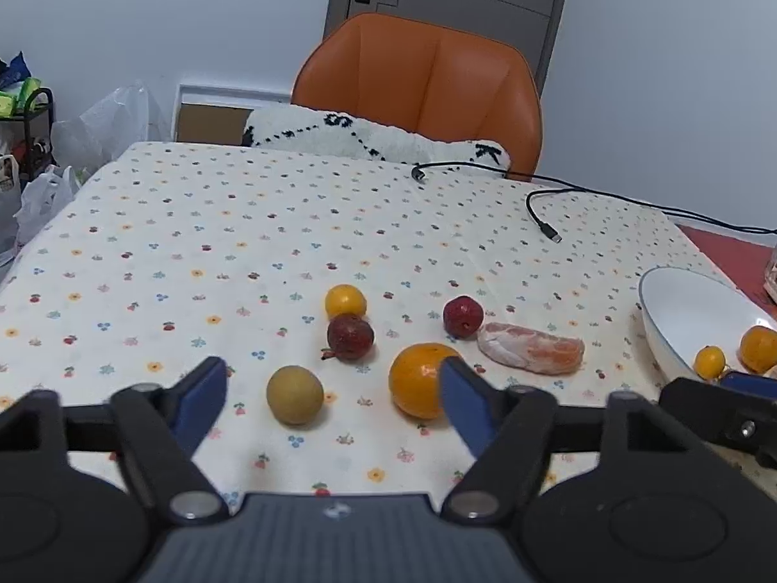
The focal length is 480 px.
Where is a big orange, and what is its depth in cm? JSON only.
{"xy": [421, 379], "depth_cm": 21.2}
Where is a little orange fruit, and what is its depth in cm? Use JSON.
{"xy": [346, 302], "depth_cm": 27.1}
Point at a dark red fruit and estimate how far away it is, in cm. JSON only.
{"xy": [351, 336], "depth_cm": 24.6}
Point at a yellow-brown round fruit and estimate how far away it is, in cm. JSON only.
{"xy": [294, 395], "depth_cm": 20.3}
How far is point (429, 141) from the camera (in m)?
0.846
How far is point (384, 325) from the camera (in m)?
0.286
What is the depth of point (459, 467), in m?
0.202
